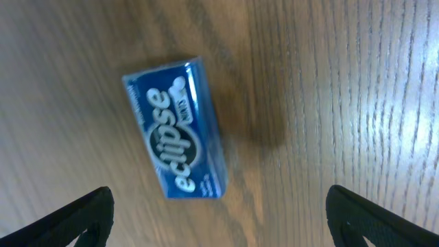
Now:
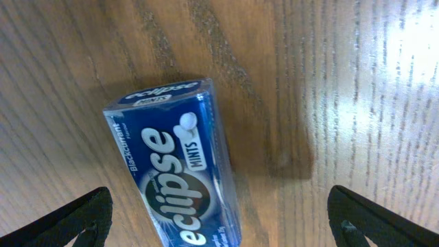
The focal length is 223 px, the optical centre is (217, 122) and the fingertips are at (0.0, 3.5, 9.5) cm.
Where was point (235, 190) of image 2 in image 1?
[222, 153]
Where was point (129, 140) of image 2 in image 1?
[139, 98]
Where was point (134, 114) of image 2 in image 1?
[143, 78]
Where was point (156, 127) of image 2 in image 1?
[158, 88]
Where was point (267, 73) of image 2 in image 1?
[244, 53]
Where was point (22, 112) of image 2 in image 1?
[69, 85]
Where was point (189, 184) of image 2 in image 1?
[181, 135]
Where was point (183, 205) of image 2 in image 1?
[177, 153]
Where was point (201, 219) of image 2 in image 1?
[190, 166]
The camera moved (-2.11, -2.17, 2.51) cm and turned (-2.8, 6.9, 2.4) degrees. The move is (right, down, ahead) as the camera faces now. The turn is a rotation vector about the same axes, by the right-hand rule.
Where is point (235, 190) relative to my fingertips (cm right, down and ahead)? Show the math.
Match in image 1: (222, 153)
Lens distortion: small
With the camera's turn undone = (222, 153) rotated by (2.8, -6.9, -2.4) degrees = (196, 142)
Shift in y = 142 - 190 = -48 px
Pixels from centre = 142 - 122 = 20 px
Depth = (focal length * move down - pixels from centre * move ahead) / shift = (223 * (-2.17) - 20 * 2.51) / (-48) = (-483.91 - 50.2) / (-48) = -534.11 / (-48) = 11.1 cm
Right of the camera = (x - centre x) * depth / focal length = (235 - 217) * 11.1 / 223 = 0.9 cm
Down from the camera = (y - centre y) * depth / focal length = (190 - 122) * 11.1 / 223 = 3.4 cm
Offset = (right, down, depth) - fingertips = (0.9, 3.4, 11.1) - (0.0, 3.5, 9.5) = (0.9, -0.1, 1.6) cm
Would closing now pinch that exact spot? no
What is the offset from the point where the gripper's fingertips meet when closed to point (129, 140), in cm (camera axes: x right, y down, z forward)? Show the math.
Match in image 1: (139, 98)
Lens distortion: small
With the camera's turn undone = (139, 98) rotated by (2.8, -6.9, -2.4) degrees = (106, 89)
Shift in y = 89 - 140 = -51 px
Pixels from centre = 89 - 122 = -33 px
Depth = (focal length * move down - pixels from centre * move ahead) / shift = (223 * (-2.17) - (-33) * 2.51) / (-51) = (-483.91 - (-82.83)) / (-51) = -401.08 / (-51) = 7.9 cm
Right of the camera = (x - centre x) * depth / focal length = (129 - 217) * 7.9 / 223 = -3.1 cm
Down from the camera = (y - centre y) * depth / focal length = (140 - 122) * 7.9 / 223 = 0.6 cm
Offset = (right, down, depth) - fingertips = (-3.1, 0.6, 7.9) - (0.0, 3.5, 9.5) = (-3.1, -2.9, -1.6) cm
Would closing now pinch that exact spot? no
